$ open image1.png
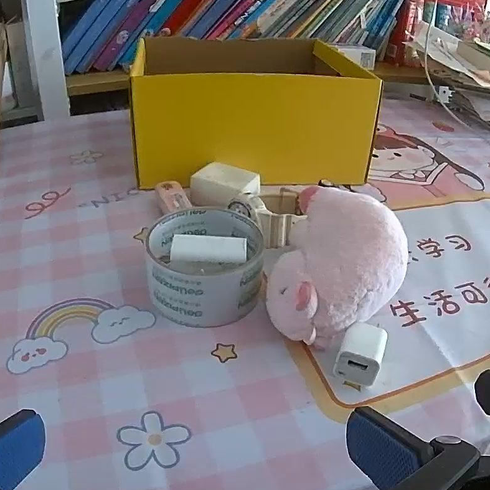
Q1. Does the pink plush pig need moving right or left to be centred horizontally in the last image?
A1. left

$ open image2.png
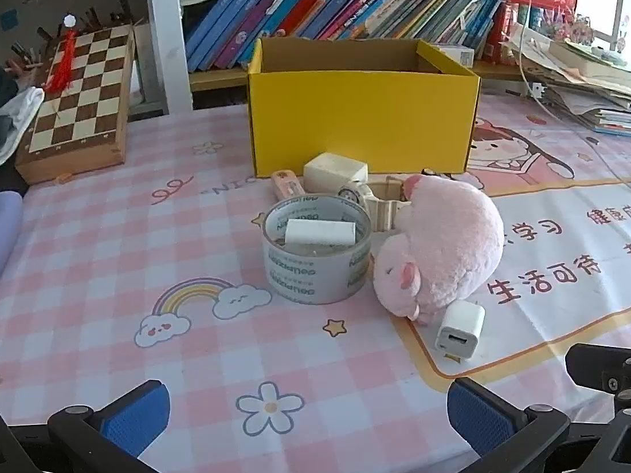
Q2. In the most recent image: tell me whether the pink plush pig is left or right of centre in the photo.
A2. right

